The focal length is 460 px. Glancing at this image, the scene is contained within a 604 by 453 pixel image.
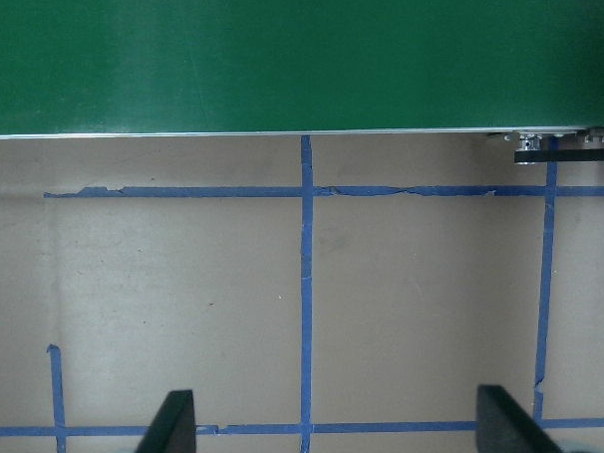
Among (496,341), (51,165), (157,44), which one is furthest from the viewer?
(496,341)

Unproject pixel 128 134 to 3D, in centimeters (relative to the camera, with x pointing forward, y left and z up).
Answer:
(37.0, 13.9, 7.3)

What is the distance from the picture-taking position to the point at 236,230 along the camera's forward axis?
1.479ft

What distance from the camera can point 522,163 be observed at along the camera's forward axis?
45.1cm

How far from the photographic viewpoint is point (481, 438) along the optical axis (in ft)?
0.461

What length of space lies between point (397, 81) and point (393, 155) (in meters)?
0.091

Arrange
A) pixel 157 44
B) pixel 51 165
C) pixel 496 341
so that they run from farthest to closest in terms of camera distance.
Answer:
1. pixel 496 341
2. pixel 51 165
3. pixel 157 44

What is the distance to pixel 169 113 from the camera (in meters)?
0.367

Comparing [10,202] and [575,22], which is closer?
[575,22]

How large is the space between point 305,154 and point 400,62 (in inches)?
4.82

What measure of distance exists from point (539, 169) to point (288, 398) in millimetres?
337

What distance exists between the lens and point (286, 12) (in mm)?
365

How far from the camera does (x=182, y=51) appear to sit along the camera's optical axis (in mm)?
365

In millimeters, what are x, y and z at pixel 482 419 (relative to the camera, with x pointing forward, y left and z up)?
(140, -55, -59)

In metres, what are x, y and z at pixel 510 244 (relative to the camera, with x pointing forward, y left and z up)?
(0.461, -0.207, -0.018)

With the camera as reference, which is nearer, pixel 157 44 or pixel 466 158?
pixel 157 44

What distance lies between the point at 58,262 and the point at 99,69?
0.196 m

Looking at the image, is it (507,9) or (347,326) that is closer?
(507,9)

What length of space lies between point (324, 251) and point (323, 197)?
0.053 metres

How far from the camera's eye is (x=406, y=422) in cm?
47.7

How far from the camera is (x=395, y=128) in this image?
0.372 metres

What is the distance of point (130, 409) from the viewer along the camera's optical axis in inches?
18.37

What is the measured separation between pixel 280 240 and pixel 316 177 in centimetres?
7.0
